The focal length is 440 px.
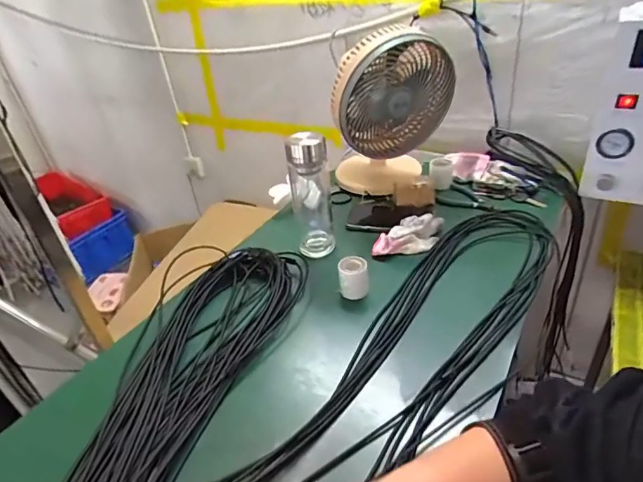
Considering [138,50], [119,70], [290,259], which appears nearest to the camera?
[290,259]

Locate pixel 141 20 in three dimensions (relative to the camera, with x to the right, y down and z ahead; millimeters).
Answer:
(-595, -729, 1463)

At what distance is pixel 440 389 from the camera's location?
0.52m

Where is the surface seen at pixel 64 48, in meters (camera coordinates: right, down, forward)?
(-1.014, -0.759, 1.744)

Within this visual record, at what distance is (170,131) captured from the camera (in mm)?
1829

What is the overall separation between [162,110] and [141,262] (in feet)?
1.97

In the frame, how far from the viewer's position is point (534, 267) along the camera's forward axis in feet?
2.20

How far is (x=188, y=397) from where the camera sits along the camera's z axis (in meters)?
0.54

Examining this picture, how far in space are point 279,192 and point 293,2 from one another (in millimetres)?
604

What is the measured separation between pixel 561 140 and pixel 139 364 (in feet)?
3.34

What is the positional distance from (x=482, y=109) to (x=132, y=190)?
1809 mm

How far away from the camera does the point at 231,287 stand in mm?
711

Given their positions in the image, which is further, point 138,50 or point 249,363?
point 138,50

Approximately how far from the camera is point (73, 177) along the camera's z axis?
2.16 meters

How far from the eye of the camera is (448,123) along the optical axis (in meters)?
1.12

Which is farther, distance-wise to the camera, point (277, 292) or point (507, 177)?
point (507, 177)

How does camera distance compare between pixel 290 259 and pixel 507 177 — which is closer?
pixel 290 259

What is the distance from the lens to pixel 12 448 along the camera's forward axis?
55.4cm

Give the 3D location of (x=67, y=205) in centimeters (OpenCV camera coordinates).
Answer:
(-117.8, -16.3, 205.0)

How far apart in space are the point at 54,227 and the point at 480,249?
92.2 cm

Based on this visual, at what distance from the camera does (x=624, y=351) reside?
2.513 ft

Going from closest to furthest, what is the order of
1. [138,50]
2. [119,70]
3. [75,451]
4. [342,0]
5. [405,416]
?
[405,416]
[75,451]
[342,0]
[138,50]
[119,70]

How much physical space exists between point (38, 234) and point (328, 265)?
2.236 feet
